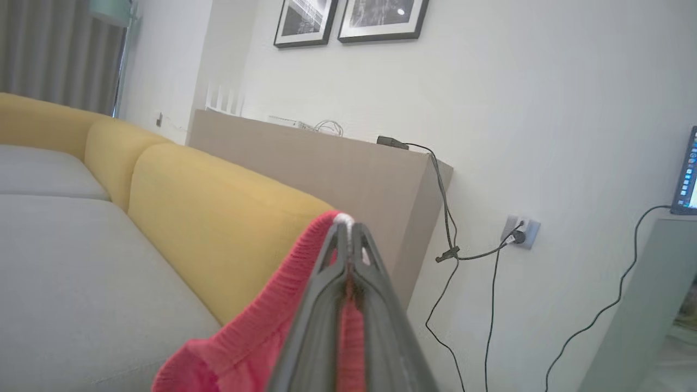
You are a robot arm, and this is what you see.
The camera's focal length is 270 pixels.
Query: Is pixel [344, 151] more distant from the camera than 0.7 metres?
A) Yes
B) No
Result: A
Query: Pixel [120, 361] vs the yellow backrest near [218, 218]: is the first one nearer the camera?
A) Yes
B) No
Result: A
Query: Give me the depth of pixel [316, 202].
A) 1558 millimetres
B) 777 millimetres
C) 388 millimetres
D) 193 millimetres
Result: B
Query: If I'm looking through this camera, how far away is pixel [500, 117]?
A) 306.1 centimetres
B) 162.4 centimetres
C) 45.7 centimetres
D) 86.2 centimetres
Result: D
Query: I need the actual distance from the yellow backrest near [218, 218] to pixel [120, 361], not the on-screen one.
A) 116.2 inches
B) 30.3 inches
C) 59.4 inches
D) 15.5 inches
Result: D
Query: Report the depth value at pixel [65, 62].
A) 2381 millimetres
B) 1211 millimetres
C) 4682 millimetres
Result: A
